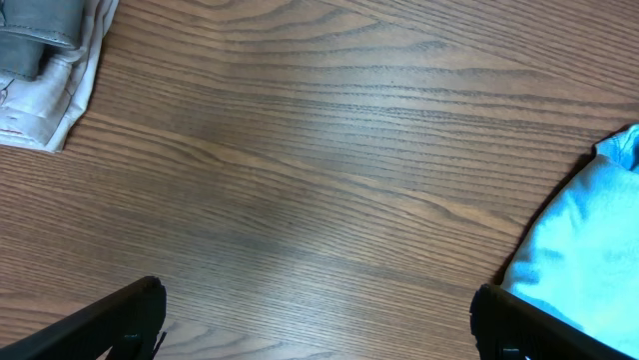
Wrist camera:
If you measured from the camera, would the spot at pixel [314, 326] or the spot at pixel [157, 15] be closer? spot at pixel [157, 15]
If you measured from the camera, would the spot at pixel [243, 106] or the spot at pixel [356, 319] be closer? spot at pixel [243, 106]
